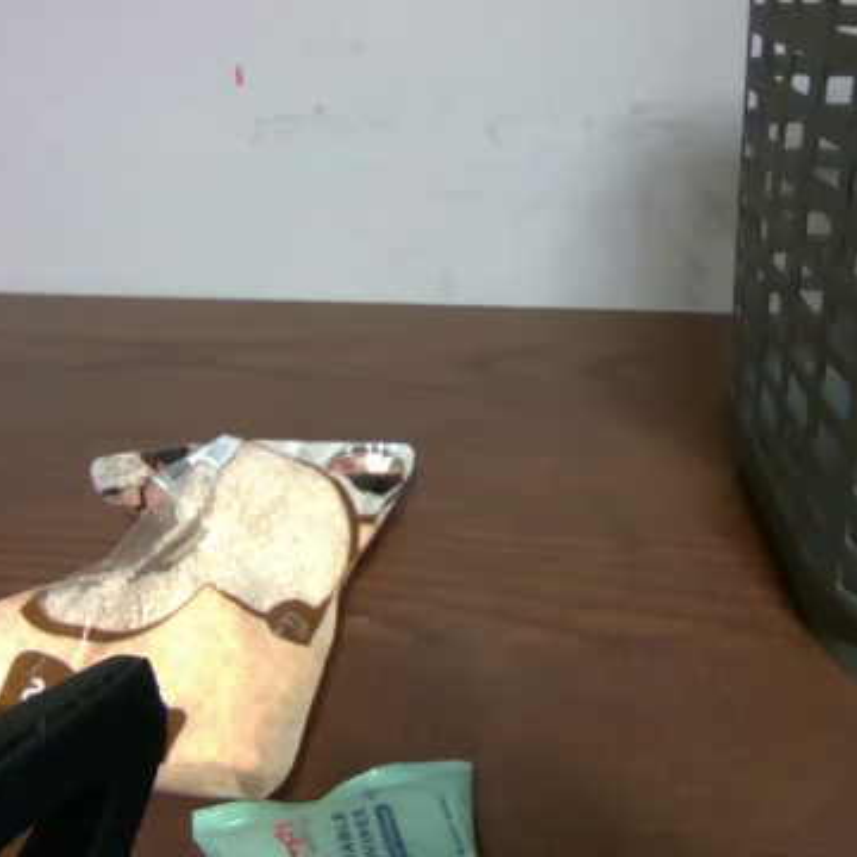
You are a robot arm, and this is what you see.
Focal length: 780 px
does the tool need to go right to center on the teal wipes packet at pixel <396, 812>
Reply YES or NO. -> NO
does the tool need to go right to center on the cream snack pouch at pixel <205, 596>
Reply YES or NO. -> NO
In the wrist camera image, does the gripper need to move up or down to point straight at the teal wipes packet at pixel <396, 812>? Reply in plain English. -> Looks like down.
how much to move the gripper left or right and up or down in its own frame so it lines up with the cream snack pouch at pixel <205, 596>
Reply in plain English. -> The gripper should go 0.129 metres left and 0.124 metres down.
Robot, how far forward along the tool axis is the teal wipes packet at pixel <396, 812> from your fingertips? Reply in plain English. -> I'd say 0.083 metres.
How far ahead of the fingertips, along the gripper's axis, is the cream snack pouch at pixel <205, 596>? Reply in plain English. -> 0.178 metres in the pointing direction.
